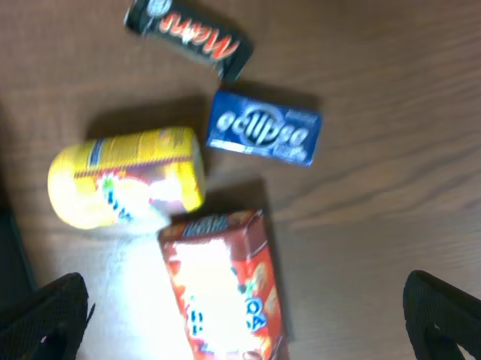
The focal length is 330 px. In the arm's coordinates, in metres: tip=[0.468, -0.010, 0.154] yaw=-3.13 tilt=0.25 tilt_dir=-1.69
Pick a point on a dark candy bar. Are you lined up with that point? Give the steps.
Dark candy bar: at (217, 45)
Going straight down, the gripper lands at: (234, 185)
Gap right in the image ≈ -0.012 m
Gap up in the image ≈ 0.101 m
Image right, in the arm's axes = (cos(yaw), sin(yaw)) = (cos(-3.13), sin(-3.13)) = (-1.000, -0.012)
Image up, in the arm's axes = (-sin(yaw), cos(yaw)) = (0.012, -1.000)
Move = gap right × image right + gap up × image up = -0.012 × (-1.000, -0.012) + 0.101 × (0.012, -1.000) = (0.013, -0.101) m
New position = tip + move = (0.468, -0.010) + (0.013, -0.101) = (0.481, -0.111) m
Distance to move = √(0.013² + (-0.101)²) = 0.102 m
Lined up (within 0.02 m)? 0.102 ≥ 0.02, so no
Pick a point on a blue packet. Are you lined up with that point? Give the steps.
Blue packet: at (258, 128)
Going straight down, the gripper lands at: (234, 185)
Gap right in the image ≈ 0.016 m
Gap up in the image ≈ 0.046 m
Image right, in the arm's axes = (cos(yaw), sin(yaw)) = (cos(-3.13), sin(-3.13)) = (-1.000, -0.012)
Image up, in the arm's axes = (-sin(yaw), cos(yaw)) = (0.012, -1.000)
Move = gap right × image right + gap up × image up = 0.016 × (-1.000, -0.012) + 0.046 × (0.012, -1.000) = (-0.015, -0.046) m
New position = tip + move = (0.468, -0.010) + (-0.015, -0.046) = (0.453, -0.056) m
Distance to move = √((-0.015)² + (-0.046)²) = 0.048 m
Lined up (within 0.02 m)? 0.048 ≥ 0.02, so no
